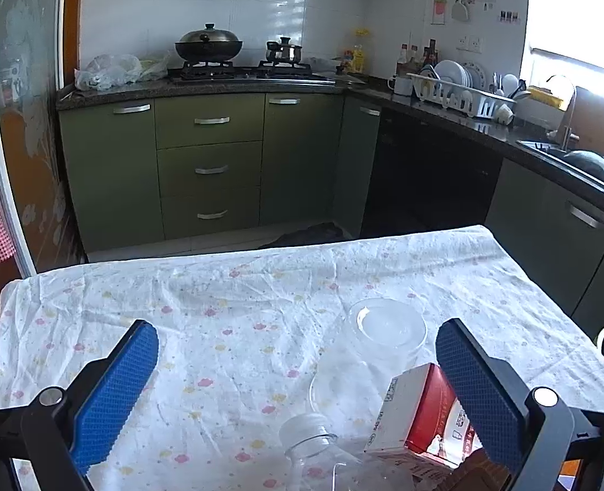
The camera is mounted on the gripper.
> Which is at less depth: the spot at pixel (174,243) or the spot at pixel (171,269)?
the spot at pixel (171,269)
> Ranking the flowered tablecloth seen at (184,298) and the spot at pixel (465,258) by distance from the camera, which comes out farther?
the spot at pixel (465,258)
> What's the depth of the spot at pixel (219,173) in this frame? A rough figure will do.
about 1.43 m
